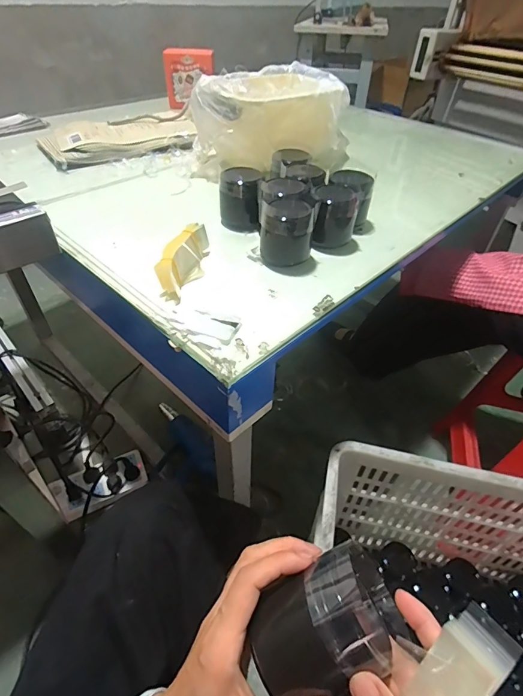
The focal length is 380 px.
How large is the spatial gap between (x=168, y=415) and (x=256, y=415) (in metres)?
0.590

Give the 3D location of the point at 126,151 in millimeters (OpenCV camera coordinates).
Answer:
(-264, -383, 750)

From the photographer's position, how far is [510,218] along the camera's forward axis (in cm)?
109.5

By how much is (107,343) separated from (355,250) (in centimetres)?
93.7

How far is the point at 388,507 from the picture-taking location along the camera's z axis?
70.8cm

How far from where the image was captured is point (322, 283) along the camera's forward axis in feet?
1.606

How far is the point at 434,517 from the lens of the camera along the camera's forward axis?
0.696 metres

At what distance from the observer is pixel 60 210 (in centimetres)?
63.4

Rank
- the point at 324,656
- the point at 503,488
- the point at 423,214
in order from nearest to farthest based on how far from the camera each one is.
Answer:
the point at 324,656
the point at 503,488
the point at 423,214

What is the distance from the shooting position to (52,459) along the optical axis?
3.077 feet

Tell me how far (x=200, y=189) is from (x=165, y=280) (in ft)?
1.050

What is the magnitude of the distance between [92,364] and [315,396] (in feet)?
2.322

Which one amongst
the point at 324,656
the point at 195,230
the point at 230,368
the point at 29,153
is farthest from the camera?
the point at 29,153

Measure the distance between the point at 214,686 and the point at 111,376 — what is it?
3.656ft

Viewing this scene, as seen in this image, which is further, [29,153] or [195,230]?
[29,153]

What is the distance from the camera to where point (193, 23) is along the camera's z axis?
1.346 meters

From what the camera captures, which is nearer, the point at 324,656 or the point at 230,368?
the point at 324,656

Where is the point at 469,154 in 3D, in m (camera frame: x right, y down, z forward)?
(0.460, -0.428, 0.852)

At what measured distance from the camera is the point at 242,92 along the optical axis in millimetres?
599

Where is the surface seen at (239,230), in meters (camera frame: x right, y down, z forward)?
(-0.034, -0.176, 0.575)

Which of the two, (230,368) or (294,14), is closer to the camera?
(230,368)

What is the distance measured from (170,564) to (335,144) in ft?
2.355

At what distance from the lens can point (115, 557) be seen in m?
0.402
